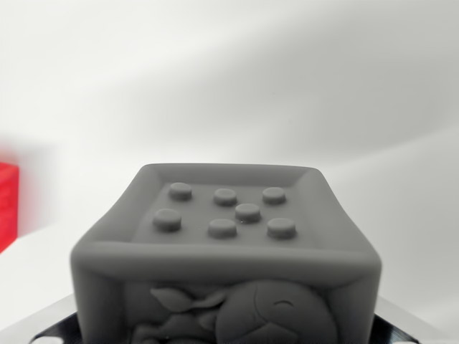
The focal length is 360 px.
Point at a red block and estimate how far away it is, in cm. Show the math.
Location: (7, 204)
Edges: (9, 163), (9, 244)
Size in pixels = 244 − 163 = 81 px
Actual size ≈ 5.4 cm
Distance from the camera = focal length × actual size ÷ size in pixels = 360 × 5.4 ÷ 81 = 24.0 cm
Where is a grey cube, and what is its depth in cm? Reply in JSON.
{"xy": [226, 265], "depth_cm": 6.9}
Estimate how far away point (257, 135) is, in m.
0.227
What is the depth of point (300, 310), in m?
0.070
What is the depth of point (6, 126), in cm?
22.6
